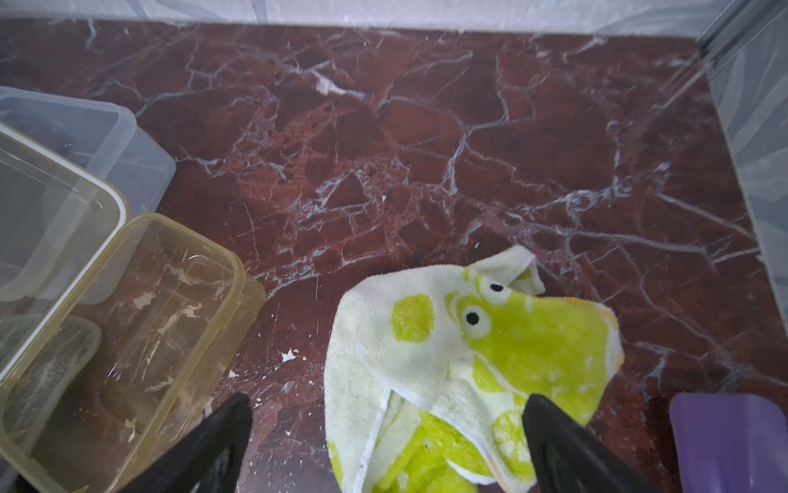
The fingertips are one hundred forty-six millimetres off the work surface.
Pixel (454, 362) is fifty millimetres above the work surface.
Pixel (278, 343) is zero millimetres above the work surface.
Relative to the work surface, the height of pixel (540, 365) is fifty-eight millimetres.
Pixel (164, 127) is zero millimetres above the work surface.
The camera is two hundred fifty-three millimetres above the work surface.
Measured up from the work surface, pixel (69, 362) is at twenty-one millimetres.
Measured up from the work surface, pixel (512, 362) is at forty-nine millimetres.
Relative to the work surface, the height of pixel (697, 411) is twenty-five millimetres.
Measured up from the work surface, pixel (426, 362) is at sixty millimetres.
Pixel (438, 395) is forty-nine millimetres above the work surface.
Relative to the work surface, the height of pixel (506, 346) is forty-six millimetres.
